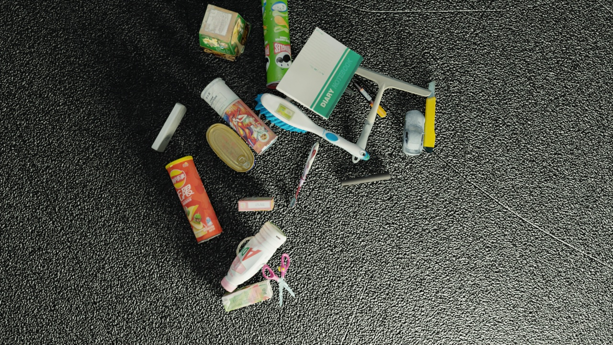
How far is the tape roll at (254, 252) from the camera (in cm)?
114.6
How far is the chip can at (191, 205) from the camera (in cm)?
111.9
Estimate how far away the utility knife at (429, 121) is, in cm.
117.1
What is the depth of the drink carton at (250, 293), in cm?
112.1
